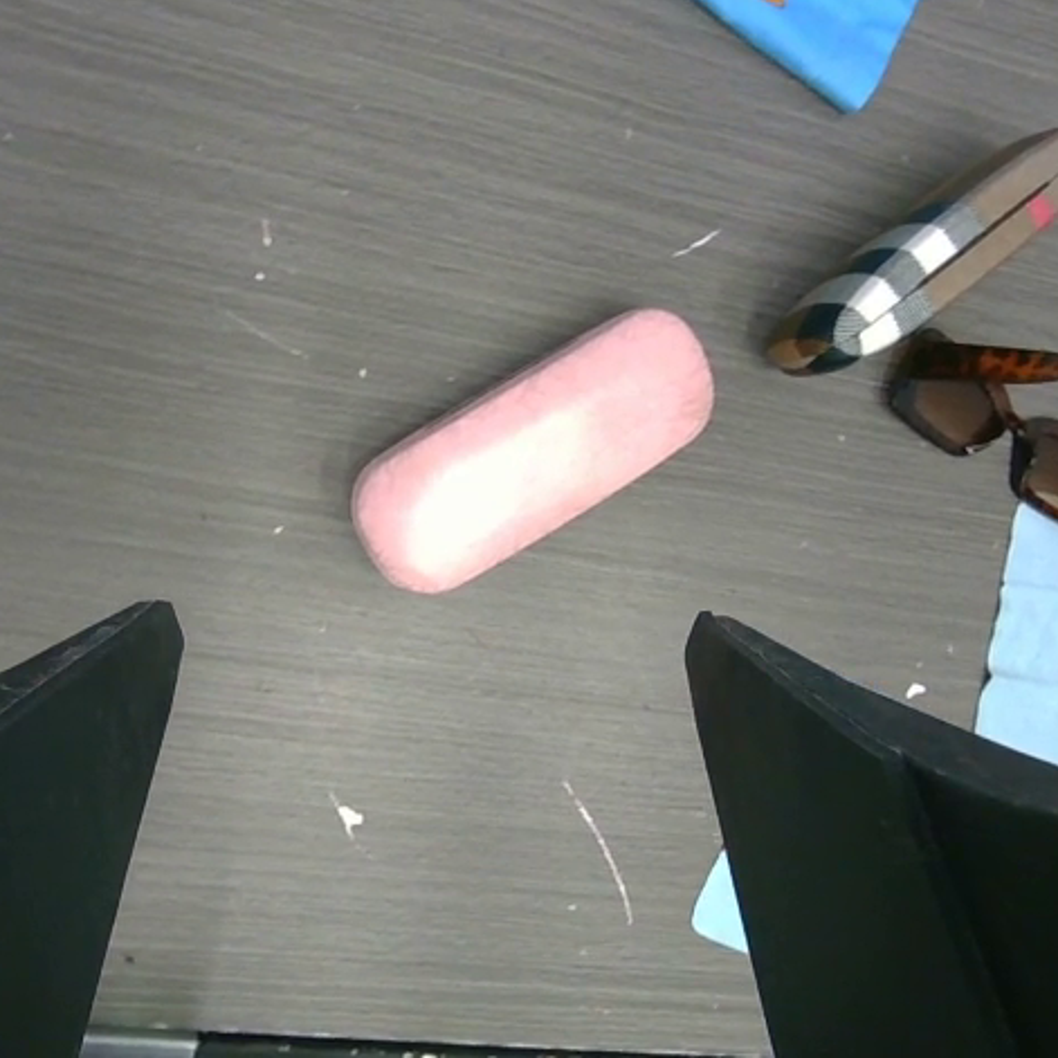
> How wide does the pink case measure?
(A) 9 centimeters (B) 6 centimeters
B
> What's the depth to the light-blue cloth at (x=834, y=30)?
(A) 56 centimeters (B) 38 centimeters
B
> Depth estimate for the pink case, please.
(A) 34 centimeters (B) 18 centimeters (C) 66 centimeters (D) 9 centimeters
A
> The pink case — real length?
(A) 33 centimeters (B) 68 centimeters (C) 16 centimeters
C
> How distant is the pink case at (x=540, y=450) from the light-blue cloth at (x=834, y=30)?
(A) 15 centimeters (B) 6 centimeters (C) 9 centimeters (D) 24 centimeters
D
